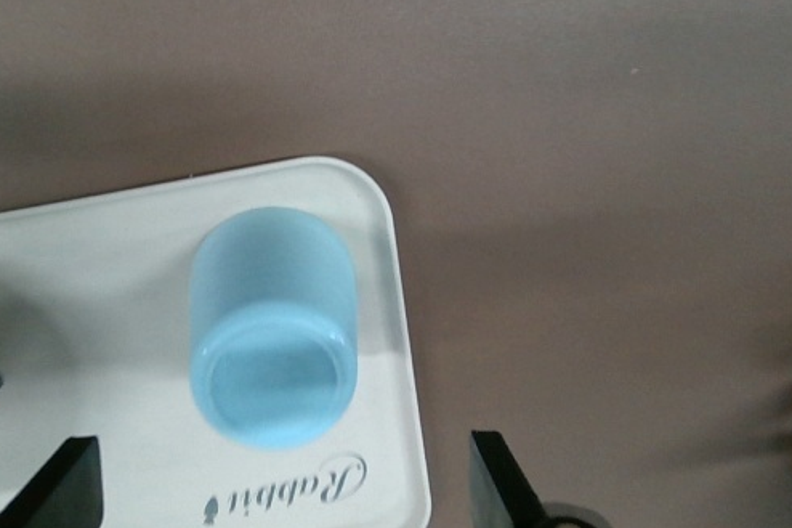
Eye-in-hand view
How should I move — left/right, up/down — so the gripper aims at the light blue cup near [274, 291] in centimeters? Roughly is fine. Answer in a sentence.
Move 1 centimeter to the left and 3 centimeters up.

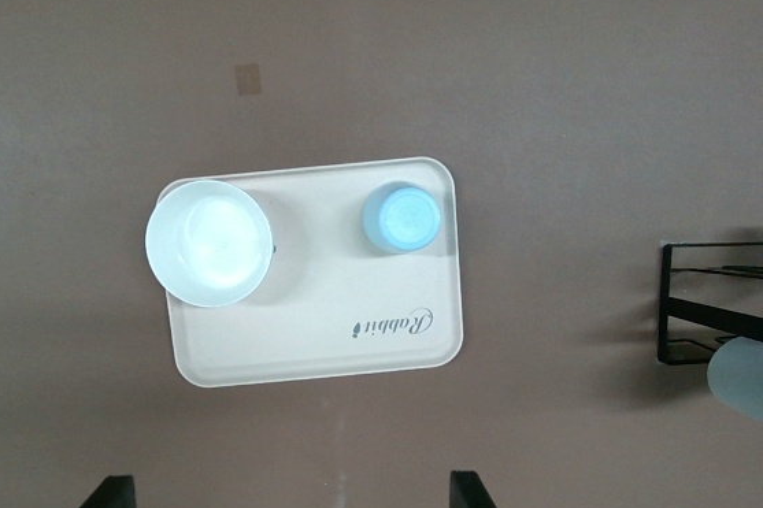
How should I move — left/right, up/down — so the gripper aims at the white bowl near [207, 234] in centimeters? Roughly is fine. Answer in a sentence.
Move 11 centimeters to the left and 8 centimeters up.

